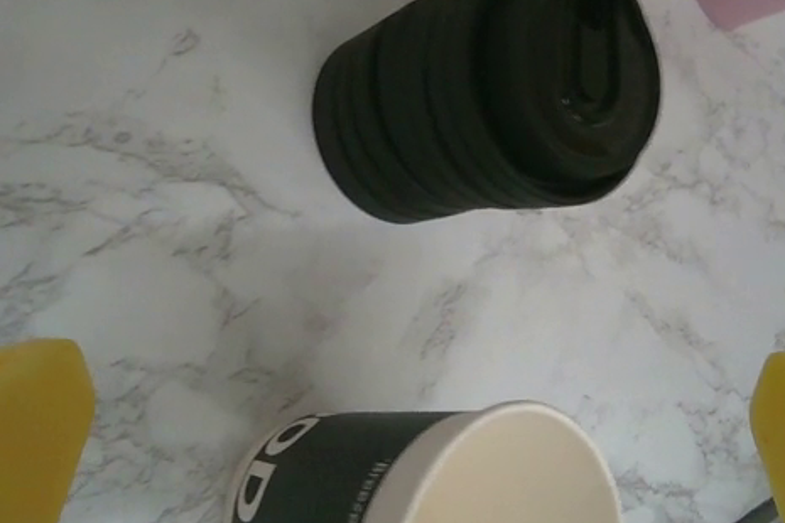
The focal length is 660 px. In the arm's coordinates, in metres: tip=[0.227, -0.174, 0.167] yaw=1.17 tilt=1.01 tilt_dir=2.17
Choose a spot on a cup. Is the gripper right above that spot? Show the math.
Cup: pixel (498, 493)
Going straight down, the gripper lands at: (104, 365)
Offset right in the image ≈ 0.082 m
Offset up in the image ≈ -0.033 m
Image right, in the arm's axes = (cos(yaw), sin(yaw)) = (cos(1.17), sin(1.17)) = (0.390, 0.921)
Image up, in the arm's axes = (-sin(yaw), cos(yaw)) = (-0.921, 0.390)
Move = offset right × image right + offset up × image up = 0.082 × (0.390, 0.921) + (-0.033) × (-0.921, 0.390) = (0.062, 0.063) m
Target = tip + move = (0.227, -0.174) + (0.062, 0.063) = (0.289, -0.111) m
Length of the move = √(0.062² + 0.063²) = 0.088 m
Lined up (within 0.02 m)? 0.088 ≥ 0.02, so no
